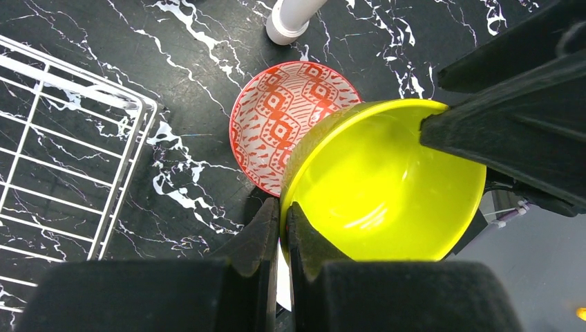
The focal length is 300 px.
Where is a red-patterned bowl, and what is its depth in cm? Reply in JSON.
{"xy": [298, 91], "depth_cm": 28.5}
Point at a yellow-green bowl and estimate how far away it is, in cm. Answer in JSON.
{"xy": [387, 194], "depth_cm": 19.2}
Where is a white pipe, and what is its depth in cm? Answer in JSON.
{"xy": [287, 22], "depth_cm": 23.8}
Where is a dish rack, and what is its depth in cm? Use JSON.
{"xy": [104, 102], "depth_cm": 27.2}
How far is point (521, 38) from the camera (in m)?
0.149
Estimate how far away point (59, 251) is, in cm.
29.5
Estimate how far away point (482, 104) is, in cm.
11.3
